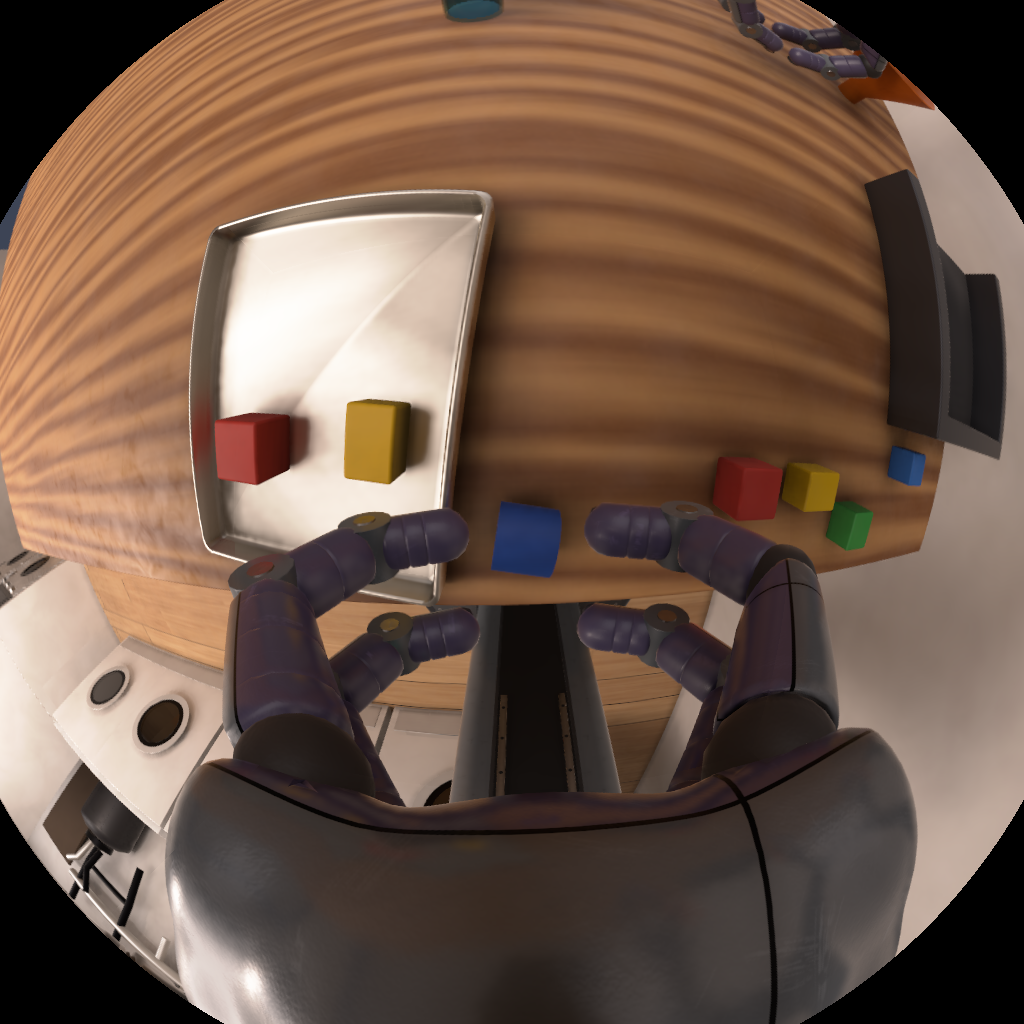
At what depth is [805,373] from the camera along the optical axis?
0.525ft

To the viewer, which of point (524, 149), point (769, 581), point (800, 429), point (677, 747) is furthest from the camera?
point (677, 747)

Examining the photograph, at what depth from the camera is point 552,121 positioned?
0.112 metres

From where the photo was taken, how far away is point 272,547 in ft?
0.665

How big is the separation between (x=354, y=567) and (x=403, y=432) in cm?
8.8

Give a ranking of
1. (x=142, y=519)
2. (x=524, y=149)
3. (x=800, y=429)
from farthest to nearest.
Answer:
(x=142, y=519) → (x=800, y=429) → (x=524, y=149)

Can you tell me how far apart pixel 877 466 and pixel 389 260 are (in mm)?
378

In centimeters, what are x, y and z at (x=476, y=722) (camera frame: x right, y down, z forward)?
(-5.4, 32.2, 47.4)

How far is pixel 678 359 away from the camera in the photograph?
164 millimetres

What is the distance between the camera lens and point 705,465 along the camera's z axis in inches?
7.27

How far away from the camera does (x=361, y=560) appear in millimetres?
100

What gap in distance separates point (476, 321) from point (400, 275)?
4.9 cm

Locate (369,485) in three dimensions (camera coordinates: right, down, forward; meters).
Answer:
(-0.080, -0.015, 0.188)

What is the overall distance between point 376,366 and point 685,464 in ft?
0.583

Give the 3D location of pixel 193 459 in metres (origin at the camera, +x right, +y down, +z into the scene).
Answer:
(-0.206, -0.034, 0.161)

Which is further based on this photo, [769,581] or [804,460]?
[804,460]

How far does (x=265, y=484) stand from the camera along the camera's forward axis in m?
0.188

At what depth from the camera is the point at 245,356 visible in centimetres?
15.9

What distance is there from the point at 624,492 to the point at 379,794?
0.179m

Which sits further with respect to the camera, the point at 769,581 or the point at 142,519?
the point at 142,519

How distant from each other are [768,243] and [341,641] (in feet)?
5.164

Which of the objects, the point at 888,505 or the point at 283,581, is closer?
the point at 283,581

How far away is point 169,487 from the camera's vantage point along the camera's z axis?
0.633ft
